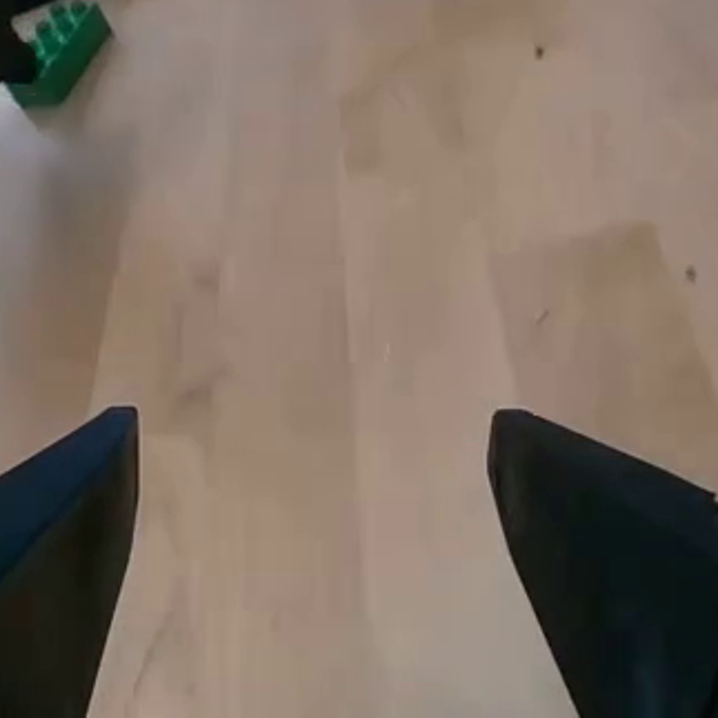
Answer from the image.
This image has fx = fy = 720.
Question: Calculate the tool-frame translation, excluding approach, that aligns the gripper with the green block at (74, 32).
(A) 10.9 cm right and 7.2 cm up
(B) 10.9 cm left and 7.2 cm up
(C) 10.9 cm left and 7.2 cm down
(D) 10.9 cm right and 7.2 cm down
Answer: B

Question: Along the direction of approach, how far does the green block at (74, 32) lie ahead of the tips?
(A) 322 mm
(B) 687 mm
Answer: A

